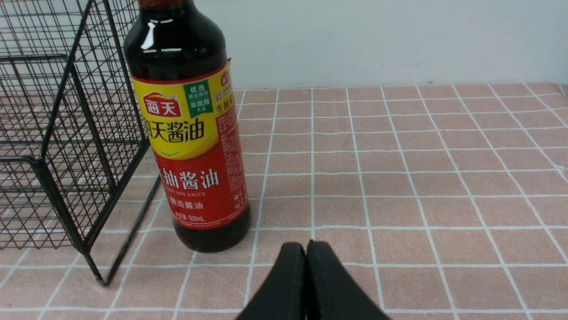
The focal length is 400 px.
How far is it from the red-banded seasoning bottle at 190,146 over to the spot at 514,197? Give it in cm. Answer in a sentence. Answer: It's about 30.2cm.
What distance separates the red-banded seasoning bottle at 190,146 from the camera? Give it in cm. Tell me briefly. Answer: Around 26.9cm.
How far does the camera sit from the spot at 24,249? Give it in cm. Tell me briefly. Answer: Close to 34.9cm.
